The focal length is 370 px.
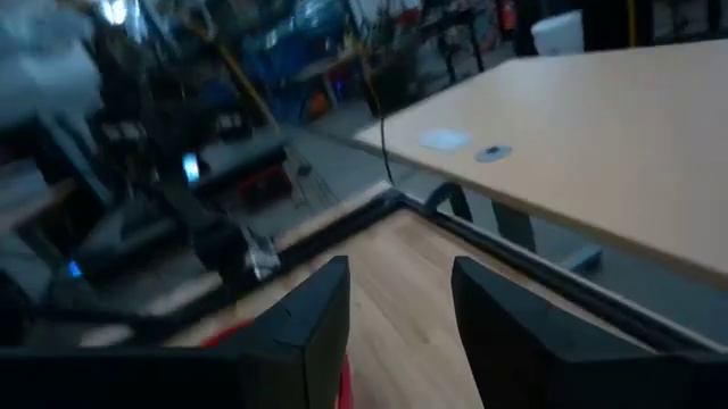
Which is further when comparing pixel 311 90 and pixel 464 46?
pixel 311 90

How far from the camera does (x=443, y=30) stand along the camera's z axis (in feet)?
13.92

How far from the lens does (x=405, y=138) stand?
3.639 ft

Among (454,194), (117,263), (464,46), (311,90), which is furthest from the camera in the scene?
(311,90)

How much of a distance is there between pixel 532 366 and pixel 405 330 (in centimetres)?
44.5

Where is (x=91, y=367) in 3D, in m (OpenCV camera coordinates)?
(-0.027, 0.016, 0.035)

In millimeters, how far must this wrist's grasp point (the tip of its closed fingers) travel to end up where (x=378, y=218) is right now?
685

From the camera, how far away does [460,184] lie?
2.432 feet

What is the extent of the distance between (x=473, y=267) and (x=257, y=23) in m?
5.25

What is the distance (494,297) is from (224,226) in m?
0.67

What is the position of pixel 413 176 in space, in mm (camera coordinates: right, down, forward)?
(114, -70, 872)

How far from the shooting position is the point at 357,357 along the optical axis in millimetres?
475

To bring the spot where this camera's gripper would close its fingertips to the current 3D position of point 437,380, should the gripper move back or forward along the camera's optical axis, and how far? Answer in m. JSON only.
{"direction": "forward", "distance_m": 0.293}

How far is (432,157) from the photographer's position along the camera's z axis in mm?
880

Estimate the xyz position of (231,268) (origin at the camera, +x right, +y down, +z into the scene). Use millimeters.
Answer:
(-257, 120, 706)

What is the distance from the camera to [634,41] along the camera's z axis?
218.9cm

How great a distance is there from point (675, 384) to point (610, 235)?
49.0cm

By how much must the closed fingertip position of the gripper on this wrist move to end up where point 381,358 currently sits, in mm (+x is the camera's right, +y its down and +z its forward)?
(10, 172, 349)

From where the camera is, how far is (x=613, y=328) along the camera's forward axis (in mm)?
374

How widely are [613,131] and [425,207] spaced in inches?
14.09

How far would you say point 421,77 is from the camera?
451.7 centimetres

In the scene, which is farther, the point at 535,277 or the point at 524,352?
the point at 535,277

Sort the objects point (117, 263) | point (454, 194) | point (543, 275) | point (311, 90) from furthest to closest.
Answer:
point (311, 90), point (117, 263), point (454, 194), point (543, 275)

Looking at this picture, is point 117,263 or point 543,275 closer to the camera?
point 543,275

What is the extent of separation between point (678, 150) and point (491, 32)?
4.29m

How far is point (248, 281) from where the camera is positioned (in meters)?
0.72

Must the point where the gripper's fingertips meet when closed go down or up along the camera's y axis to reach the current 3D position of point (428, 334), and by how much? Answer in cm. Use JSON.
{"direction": "down", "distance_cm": 14.3}
